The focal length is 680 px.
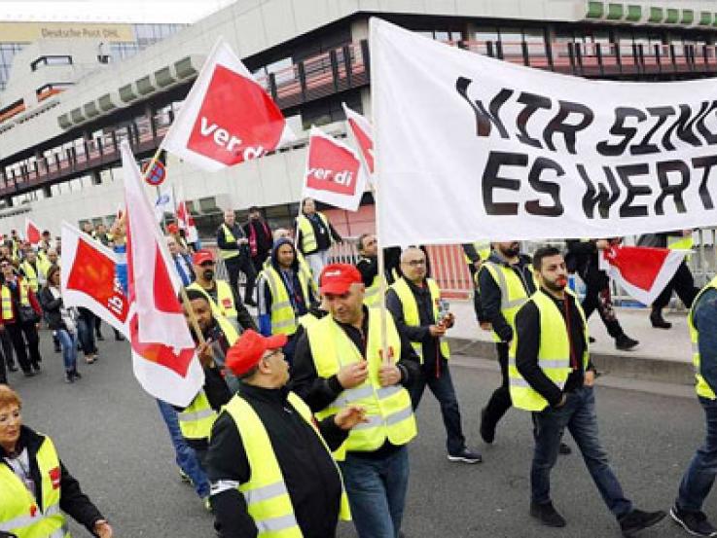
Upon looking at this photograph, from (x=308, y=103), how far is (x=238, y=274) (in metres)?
12.6

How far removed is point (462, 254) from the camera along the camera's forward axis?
1033cm

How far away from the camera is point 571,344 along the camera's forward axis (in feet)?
13.2

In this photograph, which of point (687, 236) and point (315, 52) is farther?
point (315, 52)

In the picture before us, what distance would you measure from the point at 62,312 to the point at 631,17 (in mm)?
31802

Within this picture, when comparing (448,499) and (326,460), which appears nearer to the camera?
(326,460)

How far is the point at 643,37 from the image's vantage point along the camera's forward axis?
1455 inches

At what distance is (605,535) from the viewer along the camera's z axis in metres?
4.05

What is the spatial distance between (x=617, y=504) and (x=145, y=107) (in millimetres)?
30591

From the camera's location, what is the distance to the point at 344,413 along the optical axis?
3.02 m

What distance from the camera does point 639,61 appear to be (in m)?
33.8

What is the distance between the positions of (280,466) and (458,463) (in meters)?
2.97

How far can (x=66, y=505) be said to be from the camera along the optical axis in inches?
122

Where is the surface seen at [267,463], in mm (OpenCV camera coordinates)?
(-348, 737, 2550)

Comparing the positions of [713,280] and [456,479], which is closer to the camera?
[713,280]

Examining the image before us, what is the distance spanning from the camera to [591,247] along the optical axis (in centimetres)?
740

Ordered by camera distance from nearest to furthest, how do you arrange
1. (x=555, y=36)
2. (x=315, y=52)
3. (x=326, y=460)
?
(x=326, y=460) < (x=315, y=52) < (x=555, y=36)

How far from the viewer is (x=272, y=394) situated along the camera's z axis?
8.83 ft

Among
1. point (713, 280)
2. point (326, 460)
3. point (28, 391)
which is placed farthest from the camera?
point (28, 391)

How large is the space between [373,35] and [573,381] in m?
2.26

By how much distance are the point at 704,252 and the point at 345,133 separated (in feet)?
45.4

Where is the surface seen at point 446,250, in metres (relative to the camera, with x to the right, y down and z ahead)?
(1.35, -0.29, 10.67)

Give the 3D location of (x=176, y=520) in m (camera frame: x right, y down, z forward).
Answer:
(-1.31, 1.80, 4.79)
